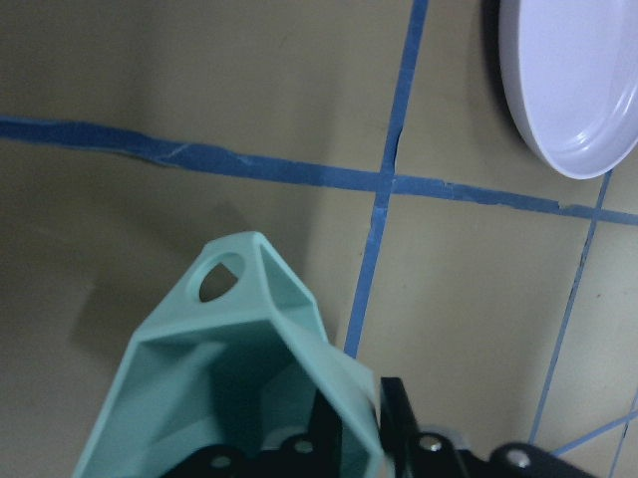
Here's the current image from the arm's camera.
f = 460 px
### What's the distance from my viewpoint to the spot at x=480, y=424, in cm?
35.7cm

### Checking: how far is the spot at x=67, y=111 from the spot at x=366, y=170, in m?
0.129m

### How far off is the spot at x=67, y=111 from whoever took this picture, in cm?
14.7cm

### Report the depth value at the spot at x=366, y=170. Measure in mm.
226mm

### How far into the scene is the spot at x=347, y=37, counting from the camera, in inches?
7.9in

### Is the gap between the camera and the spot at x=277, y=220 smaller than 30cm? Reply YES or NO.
YES

